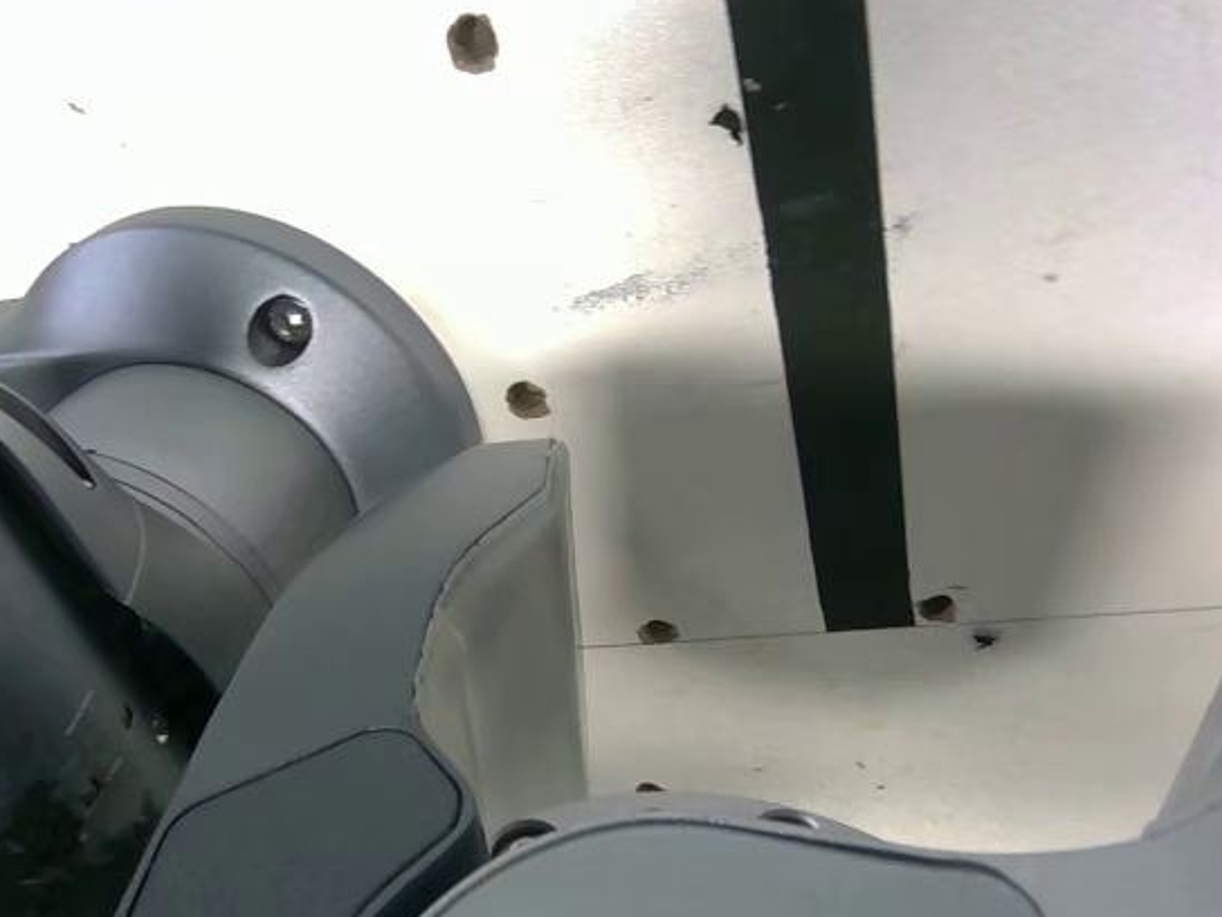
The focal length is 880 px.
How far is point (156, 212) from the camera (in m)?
0.170
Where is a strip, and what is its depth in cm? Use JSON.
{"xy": [834, 324], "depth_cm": 16.1}
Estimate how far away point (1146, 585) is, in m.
0.184
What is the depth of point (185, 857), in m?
0.067
